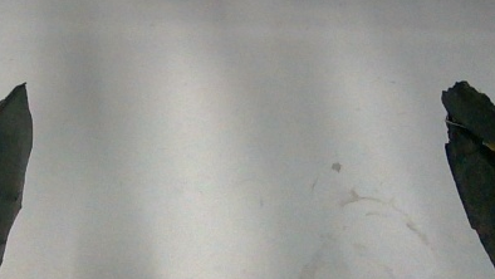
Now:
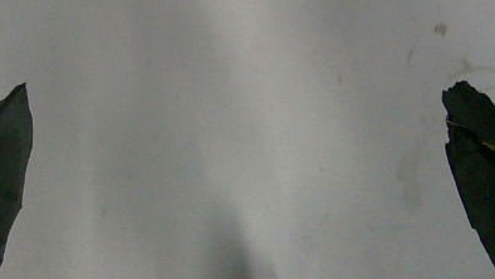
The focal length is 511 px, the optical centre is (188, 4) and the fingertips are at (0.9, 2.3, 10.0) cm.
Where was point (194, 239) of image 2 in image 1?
out of view
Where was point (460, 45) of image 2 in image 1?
[350, 180]
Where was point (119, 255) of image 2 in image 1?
out of view
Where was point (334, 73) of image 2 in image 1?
[257, 197]
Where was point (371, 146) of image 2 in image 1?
[281, 255]
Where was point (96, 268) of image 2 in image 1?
out of view
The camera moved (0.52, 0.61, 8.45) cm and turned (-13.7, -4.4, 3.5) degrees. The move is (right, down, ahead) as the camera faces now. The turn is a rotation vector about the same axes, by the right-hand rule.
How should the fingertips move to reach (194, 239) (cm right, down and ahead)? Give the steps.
In image 1: out of view, so can't triangulate
Depth by eye ≈ 17.1 cm
Right of the camera = (x − centre x) × depth / focal length = (194 − 188) × 17.1 / 511 = 0.2 cm
Down from the camera = (y − centre y) × depth / focal length = (239 − 4) × 17.1 / 511 = 7.9 cm
From the fingertips = (right, down, depth) − fingertips = (0.2, 7.9, 17.1) − (0.9, 2.3, 10.0) = (-0.7, 5.6, 7.1) cm
Is that point where the fingertips would close? no
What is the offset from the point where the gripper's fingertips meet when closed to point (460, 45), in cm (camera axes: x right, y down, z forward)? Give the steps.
In image 1: (350, 180)
Lens distortion: small
With the camera's turn undone = (350, 180) rotated by (13.7, 4.4, -3.5) degrees = (392, 43)
Disparity in x = 392 − 460 = -68 px
Pixels from centre = 392 − 188 = 204 px
Depth = (focal length × move right − pixels from centre × move ahead) / disparity = (511 × 0.52 − 204 × 8.45) / (-68) = (265.72 − 1723.8) / (-68) = -1458.08 / (-68) = 21.4 cm
Right of the camera = (x − centre x) × depth / focal length = (460 − 188) × 21.4 / 511 = 11.4 cm
Down from the camera = (y − centre y) × depth / focal length = (45 − 4) × 21.4 / 511 = 1.7 cm
From the fingertips = (right, down, depth) − fingertips = (11.4, 1.7, 21.4) − (0.9, 2.3, 10.0) = (10.5, -0.6, 11.4) cm
Is that point where the fingertips would close? no
